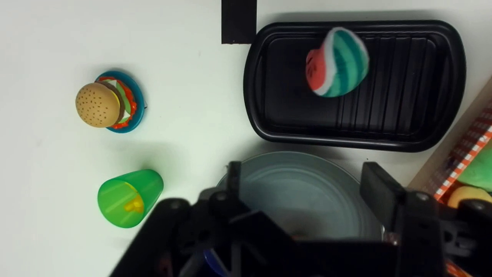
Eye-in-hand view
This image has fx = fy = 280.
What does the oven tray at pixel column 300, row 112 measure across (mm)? approximately 155 mm
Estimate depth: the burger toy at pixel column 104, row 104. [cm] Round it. approximately 40 cm
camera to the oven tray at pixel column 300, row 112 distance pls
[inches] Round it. approximately 16 in
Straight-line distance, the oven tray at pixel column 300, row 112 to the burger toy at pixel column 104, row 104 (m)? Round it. approximately 0.28 m
